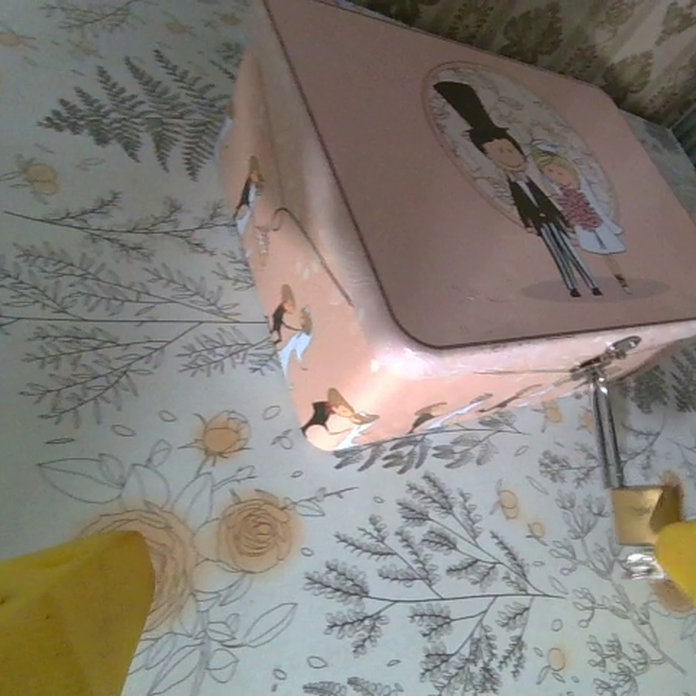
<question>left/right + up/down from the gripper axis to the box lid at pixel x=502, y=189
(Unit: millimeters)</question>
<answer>right 32 millimeters and up 27 millimeters</answer>
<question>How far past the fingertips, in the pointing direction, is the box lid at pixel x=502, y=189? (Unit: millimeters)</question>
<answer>180 millimeters</answer>
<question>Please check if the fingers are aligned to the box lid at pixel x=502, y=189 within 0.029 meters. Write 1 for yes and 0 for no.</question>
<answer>0</answer>
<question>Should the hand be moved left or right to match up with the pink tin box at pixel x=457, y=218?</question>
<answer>right</answer>
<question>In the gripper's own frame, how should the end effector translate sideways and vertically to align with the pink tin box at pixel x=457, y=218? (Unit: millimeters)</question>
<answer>right 11 millimeters and up 22 millimeters</answer>
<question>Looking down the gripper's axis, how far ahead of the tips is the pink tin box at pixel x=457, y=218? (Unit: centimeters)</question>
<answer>14.7 centimeters</answer>
